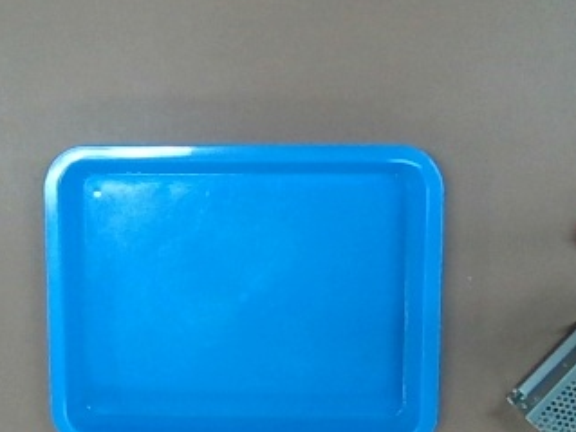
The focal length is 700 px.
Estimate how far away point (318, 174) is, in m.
0.608
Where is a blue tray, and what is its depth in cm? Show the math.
Pixel: (246, 293)
Edge pixels: (47, 300), (439, 300)
Size in pixels = 439 - 47 = 392 px
Real size ≈ 33.5 cm
Depth = focal length × real size / size in pixels = 700 × 33.5 / 392 = 59.8 cm
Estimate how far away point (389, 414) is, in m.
0.625
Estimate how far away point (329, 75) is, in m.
0.604
